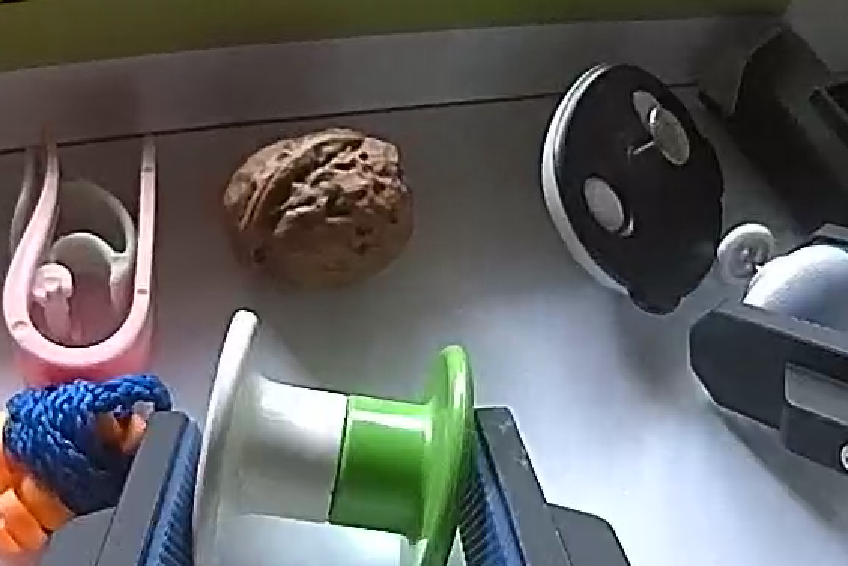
1. How far away from the viewer does the walnut sit?
A) 4.3 cm
B) 7.7 cm
C) 2.4 cm
D) 13.5 cm
D)
2. Let's figure out how wide the walnut is.
A) 2.8 cm
B) 1.7 cm
A)
3. what is distance of the pink clip to the camera
A) 13.6 cm
B) 6.6 cm
A)
